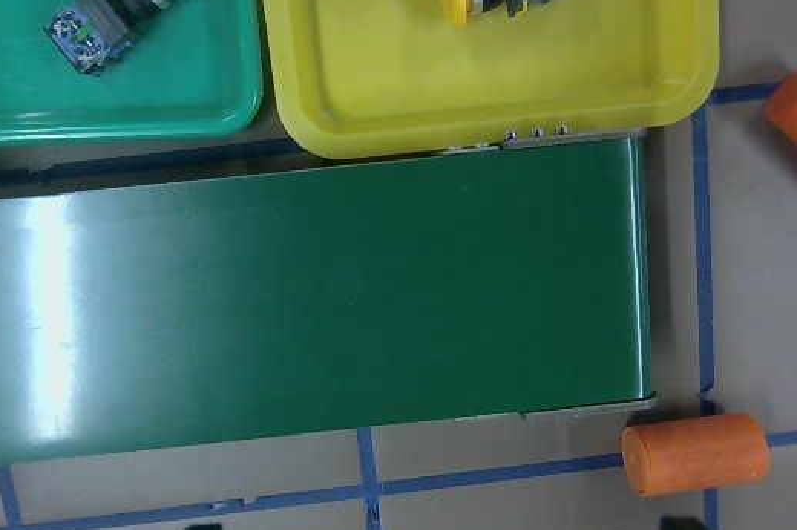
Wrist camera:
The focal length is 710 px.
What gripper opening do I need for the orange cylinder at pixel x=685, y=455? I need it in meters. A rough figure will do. The orange cylinder at pixel x=685, y=455: about 0.05 meters.
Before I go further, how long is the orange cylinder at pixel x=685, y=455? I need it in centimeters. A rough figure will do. About 9 centimeters.
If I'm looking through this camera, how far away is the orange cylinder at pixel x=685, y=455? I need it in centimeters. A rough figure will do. Roughly 46 centimeters.
